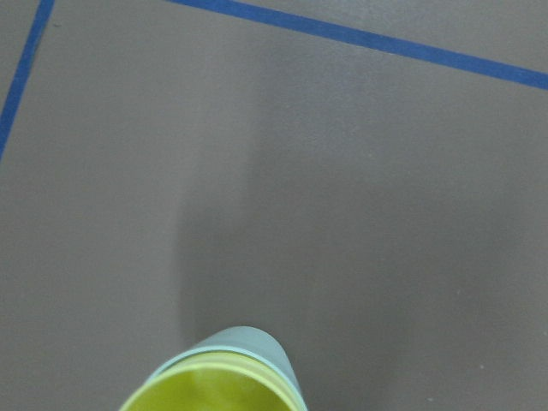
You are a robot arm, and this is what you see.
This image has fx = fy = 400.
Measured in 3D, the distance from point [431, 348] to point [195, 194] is 17.4 cm.
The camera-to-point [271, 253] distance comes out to 24.7 cm.
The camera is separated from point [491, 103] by 24.9 cm.
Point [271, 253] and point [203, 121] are 9.5 cm apart.
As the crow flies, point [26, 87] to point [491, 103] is 30.0 cm.
